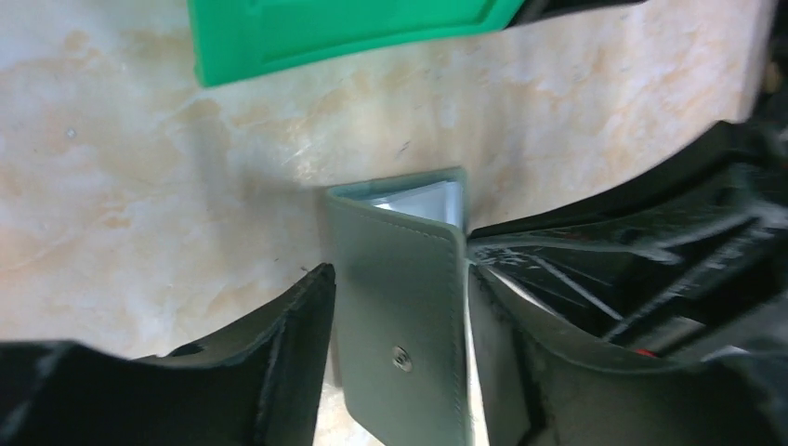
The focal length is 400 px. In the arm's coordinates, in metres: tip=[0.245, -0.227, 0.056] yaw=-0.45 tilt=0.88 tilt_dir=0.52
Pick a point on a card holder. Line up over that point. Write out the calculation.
Card holder: pixel (400, 317)
Where the gripper would land: (400, 274)
Offset right in the image ≈ -0.004 m
Offset up in the image ≈ -0.015 m
Image right, in the arm's axes = (cos(yaw), sin(yaw)) = (cos(-0.45), sin(-0.45)) = (0.900, -0.435)
Image up, in the arm's axes = (-sin(yaw), cos(yaw)) = (0.435, 0.900)
Move = offset right * image right + offset up * image up = -0.004 * (0.900, -0.435) + (-0.015) * (0.435, 0.900) = (-0.010, -0.012) m
Target = tip + move = (0.245, -0.227) + (-0.010, -0.012) = (0.235, -0.239) m
Distance to move = sqrt((-0.010)^2 + (-0.012)^2) = 0.016 m
Lined up already (within 0.02 m)? 0.016 < 0.02, so yes
